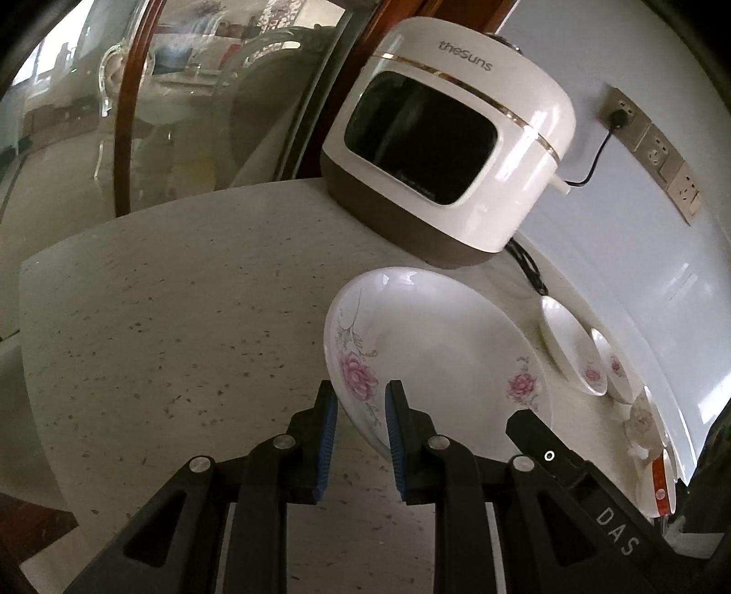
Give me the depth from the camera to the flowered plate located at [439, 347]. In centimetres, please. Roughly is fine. Around 18 centimeters
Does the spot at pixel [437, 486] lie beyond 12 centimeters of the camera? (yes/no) No
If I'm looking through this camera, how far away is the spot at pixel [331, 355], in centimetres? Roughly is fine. Around 12 centimeters
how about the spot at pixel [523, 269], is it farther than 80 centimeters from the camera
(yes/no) No
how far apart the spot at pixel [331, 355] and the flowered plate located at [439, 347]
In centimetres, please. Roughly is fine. Around 9 centimeters
